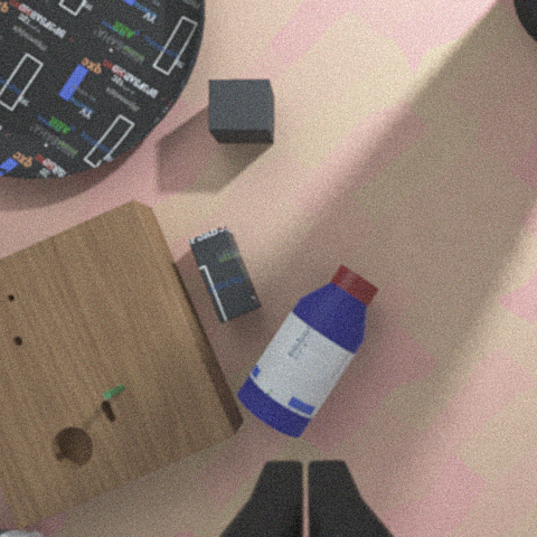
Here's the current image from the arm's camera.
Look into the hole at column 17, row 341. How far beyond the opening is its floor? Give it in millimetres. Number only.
9
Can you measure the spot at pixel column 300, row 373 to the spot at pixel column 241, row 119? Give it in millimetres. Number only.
164
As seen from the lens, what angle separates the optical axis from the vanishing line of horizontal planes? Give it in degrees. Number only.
84
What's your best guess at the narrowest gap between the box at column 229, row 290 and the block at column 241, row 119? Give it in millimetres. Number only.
60
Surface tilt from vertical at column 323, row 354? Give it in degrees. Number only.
74
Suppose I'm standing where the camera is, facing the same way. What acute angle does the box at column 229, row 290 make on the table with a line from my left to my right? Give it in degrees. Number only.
68
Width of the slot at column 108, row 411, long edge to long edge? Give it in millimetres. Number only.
6
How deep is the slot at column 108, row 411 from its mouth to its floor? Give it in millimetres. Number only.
11
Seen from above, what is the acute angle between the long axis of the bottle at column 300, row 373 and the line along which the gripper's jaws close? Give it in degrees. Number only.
56
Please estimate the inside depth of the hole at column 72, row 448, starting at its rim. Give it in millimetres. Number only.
15
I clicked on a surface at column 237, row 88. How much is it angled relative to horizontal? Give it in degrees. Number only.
0
